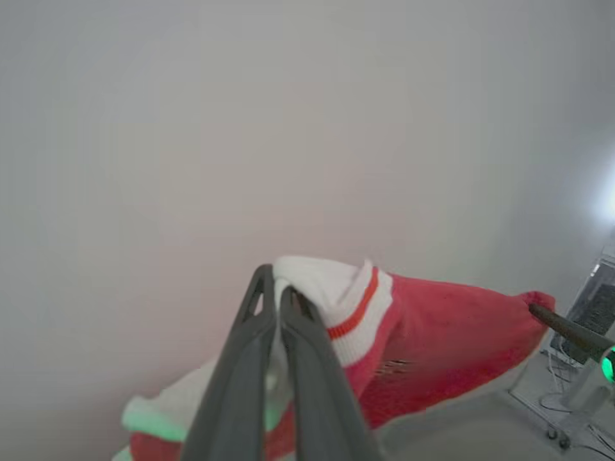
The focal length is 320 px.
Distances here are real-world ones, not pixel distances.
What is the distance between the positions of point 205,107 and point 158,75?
37 mm

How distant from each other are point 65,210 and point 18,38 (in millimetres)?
106

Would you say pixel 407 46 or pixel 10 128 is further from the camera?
pixel 407 46

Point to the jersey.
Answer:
[449,339]

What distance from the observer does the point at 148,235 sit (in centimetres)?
22.8

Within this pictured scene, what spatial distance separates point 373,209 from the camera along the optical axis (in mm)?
327

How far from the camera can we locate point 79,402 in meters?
0.239

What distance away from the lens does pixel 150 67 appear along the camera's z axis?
19.5 cm

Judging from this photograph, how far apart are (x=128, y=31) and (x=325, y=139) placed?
0.165m

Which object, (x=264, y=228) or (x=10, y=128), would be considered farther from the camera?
(x=264, y=228)

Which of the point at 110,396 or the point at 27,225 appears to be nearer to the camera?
the point at 27,225

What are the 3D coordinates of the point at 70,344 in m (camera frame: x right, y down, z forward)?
(-0.180, 0.088, 0.224)

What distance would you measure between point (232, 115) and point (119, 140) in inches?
3.22

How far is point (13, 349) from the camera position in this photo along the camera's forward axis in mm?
205

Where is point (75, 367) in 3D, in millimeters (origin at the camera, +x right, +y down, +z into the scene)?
(-182, 108, 230)

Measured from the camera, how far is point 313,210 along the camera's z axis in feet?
0.957

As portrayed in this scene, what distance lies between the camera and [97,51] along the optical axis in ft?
0.584

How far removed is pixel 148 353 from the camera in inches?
10.11
